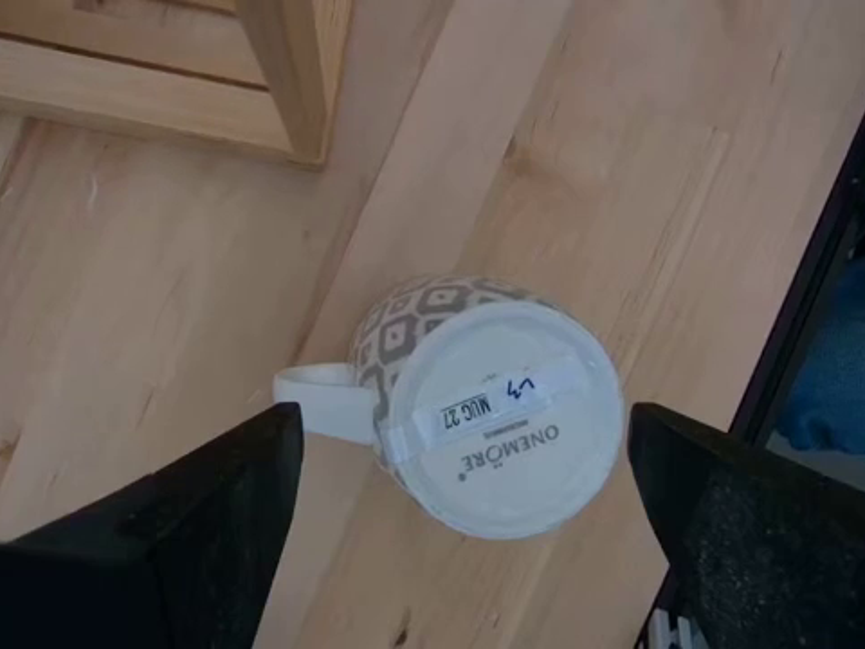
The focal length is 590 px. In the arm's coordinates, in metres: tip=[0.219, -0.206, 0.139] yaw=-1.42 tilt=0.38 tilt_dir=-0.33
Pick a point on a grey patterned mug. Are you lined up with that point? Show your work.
Grey patterned mug: at (489, 408)
Going straight down, the gripper lands at: (430, 402)
Gap right in the picture ≈ 0.016 m
Gap up in the picture ≈ -0.001 m
Picture right, in the arm's axes = (cos(yaw), sin(yaw)) = (cos(-1.42), sin(-1.42)) = (0.150, -0.989)
Picture up, in the arm's axes = (-sin(yaw), cos(yaw)) = (0.989, 0.150)
Move = gap right · picture right + gap up · picture up = 0.016 · (0.150, -0.989) + (-0.001) · (0.989, 0.150) = (0.001, -0.016) m
New position = tip + move = (0.219, -0.206) + (0.001, -0.016) = (0.220, -0.222) m
Distance to move = √(0.001² + (-0.016)²) = 0.016 m
Lined up (within 0.02 m)? 0.016 < 0.02, so yes
